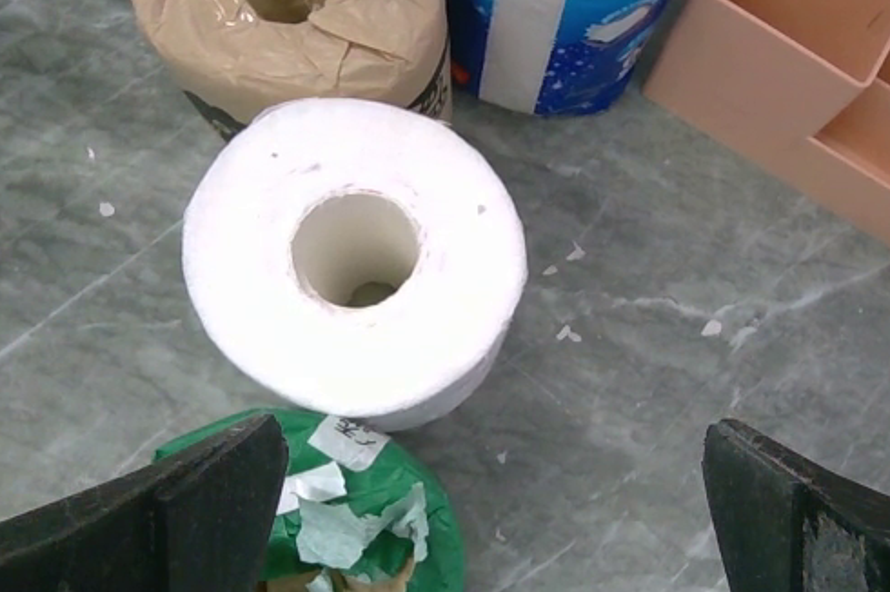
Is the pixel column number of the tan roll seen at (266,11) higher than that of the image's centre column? No.
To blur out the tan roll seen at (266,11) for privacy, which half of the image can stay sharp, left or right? Right.
